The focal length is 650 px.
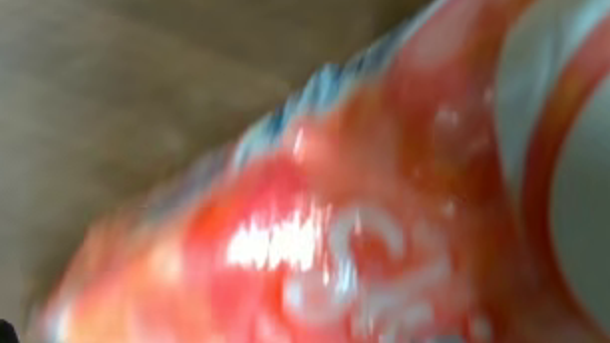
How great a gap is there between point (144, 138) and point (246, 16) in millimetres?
22

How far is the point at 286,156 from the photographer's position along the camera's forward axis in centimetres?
7.9

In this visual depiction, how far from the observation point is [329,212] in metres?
0.077

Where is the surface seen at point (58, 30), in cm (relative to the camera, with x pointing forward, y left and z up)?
(8.0, 3.0, 1.7)

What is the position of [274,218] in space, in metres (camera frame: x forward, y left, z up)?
(0.080, 0.004, -0.006)

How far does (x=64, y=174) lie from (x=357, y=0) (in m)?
0.046

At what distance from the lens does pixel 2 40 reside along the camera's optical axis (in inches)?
3.17

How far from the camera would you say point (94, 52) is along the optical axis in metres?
0.081

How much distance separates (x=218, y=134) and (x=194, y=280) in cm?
1.9

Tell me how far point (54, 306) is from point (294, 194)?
0.143 feet

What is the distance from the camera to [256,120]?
0.280ft

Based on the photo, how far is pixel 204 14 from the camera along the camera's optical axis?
78 mm

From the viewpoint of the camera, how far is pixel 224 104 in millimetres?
84

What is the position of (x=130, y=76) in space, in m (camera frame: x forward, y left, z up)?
(0.083, 0.022, 0.012)

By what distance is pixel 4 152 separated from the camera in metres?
0.088

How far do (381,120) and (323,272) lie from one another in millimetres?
20

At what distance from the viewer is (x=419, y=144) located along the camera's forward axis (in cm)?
7.2
